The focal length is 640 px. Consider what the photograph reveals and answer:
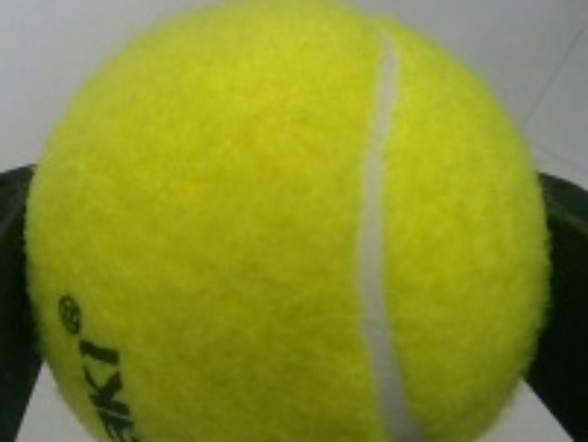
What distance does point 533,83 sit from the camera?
0.953ft

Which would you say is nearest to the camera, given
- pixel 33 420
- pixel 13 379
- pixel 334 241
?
pixel 334 241

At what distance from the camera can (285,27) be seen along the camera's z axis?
5.8 centimetres

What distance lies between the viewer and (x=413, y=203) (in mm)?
53

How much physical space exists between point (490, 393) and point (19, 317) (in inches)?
2.31

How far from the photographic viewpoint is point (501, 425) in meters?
0.207

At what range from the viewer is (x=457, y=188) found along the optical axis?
0.056 meters

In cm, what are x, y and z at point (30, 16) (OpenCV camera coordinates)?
(-11.5, -8.9, 27.2)

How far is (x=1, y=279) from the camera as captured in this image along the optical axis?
76 mm

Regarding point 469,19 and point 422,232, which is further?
point 469,19

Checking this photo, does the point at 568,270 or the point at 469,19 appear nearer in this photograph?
the point at 568,270

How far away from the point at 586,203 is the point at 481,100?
0.041m

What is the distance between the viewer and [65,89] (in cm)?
25.3

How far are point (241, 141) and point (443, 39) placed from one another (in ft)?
0.876

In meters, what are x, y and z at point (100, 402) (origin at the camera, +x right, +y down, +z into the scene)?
(-0.018, 0.017, 0.057)

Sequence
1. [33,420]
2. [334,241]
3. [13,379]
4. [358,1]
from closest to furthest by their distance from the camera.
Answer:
[334,241], [13,379], [33,420], [358,1]

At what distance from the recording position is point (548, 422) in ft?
0.688

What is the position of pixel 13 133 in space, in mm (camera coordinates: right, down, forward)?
(-109, -34, 239)

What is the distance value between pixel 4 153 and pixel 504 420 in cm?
20.0

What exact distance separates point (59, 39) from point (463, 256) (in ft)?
0.833

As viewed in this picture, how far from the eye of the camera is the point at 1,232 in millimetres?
79

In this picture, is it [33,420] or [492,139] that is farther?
[33,420]
